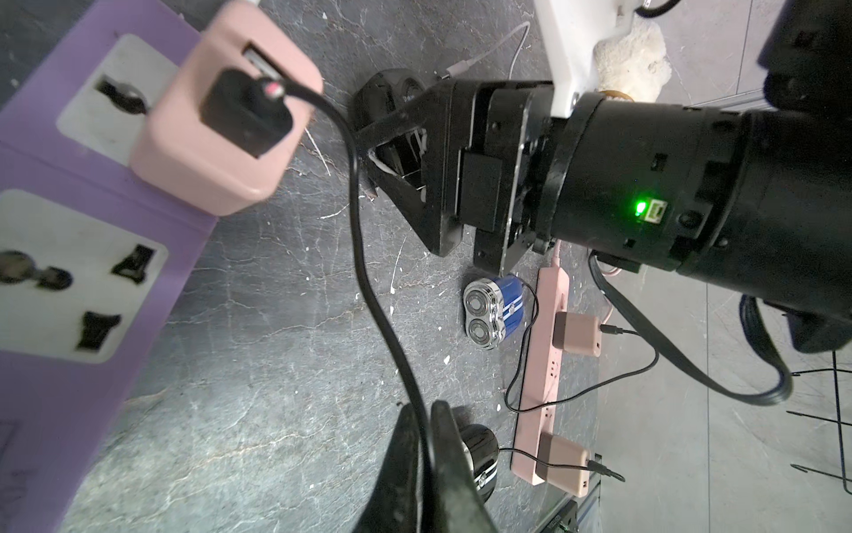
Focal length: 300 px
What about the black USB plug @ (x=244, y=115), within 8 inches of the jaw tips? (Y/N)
Y

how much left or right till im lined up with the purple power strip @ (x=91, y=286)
For the purple power strip @ (x=91, y=286): 9.0 centimeters left.

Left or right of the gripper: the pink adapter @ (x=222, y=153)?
Looks like left.

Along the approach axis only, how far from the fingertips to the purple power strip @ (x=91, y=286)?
It's 0.6 centimeters.

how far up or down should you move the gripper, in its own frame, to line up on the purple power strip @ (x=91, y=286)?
For the arm to point straight at the purple power strip @ (x=91, y=286), its up/down shift in gripper coordinates is 4.5 centimeters up.

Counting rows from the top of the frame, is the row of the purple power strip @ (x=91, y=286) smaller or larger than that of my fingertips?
The row number is smaller for the purple power strip @ (x=91, y=286).

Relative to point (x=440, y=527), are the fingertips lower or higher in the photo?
The fingertips are higher in the photo.

